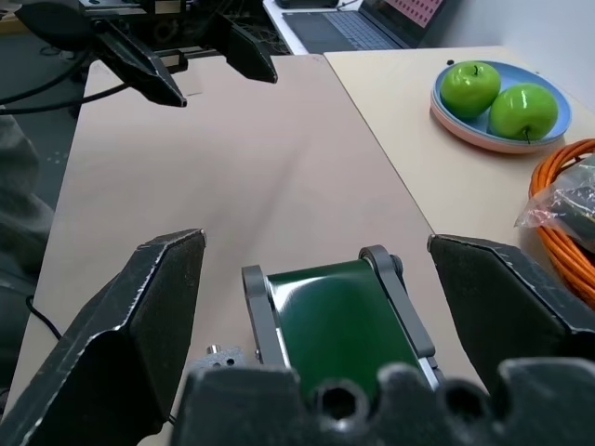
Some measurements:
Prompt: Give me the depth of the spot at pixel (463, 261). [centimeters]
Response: ~8.6 cm.

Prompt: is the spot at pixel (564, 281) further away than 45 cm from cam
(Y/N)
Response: N.

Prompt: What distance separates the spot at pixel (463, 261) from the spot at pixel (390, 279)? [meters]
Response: ~0.173 m.

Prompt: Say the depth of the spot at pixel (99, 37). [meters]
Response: ~0.207 m.

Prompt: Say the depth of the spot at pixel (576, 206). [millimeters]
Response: ~301 mm.

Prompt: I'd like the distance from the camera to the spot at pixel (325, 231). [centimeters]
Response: ~37.5 cm.

